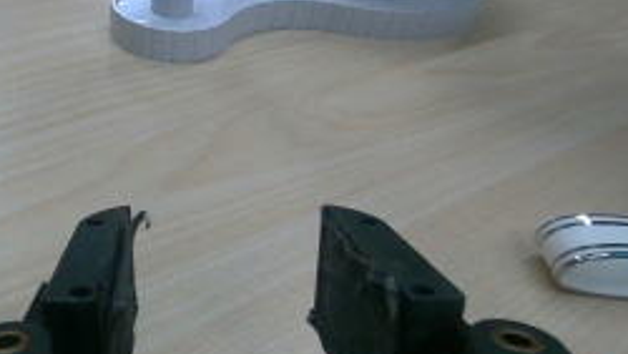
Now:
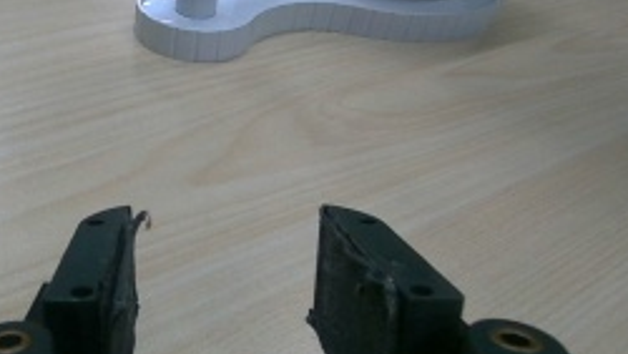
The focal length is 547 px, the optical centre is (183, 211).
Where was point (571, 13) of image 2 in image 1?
[553, 9]
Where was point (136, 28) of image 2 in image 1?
[112, 29]
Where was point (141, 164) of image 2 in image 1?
[115, 168]
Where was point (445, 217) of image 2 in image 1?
[424, 218]
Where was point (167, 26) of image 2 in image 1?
[141, 26]
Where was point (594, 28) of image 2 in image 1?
[576, 24]
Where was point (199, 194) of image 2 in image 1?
[173, 199]
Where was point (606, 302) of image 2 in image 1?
[585, 303]
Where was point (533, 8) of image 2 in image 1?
[516, 4]
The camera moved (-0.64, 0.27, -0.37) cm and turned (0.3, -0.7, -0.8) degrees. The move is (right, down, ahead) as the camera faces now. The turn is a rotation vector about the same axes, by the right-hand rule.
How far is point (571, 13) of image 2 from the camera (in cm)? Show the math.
Same point in image 1: (553, 9)
Lens distortion: small
With the camera's turn undone = (553, 9) rotated by (-0.3, 0.7, 0.8) degrees = (565, 16)
Disparity in x = 565 - 571 = -6 px, too small to triangulate
Depth: about 34.7 cm
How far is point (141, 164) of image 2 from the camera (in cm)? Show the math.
Same point in image 1: (115, 168)
Lens distortion: small
With the camera's turn undone = (115, 168) rotated by (-0.3, 0.7, 0.8) degrees = (122, 170)
Disparity in x = 122 - 141 = -19 px
Pixels from centre = 122 - 183 = -61 px
Depth = (focal length * move right - pixels from centre * move ahead) / disparity = (547 * (-0.64) - (-61) * (-0.37)) / (-19) = (-350.08 - 22.57) / (-19) = -372.65 / (-19) = 19.6 cm
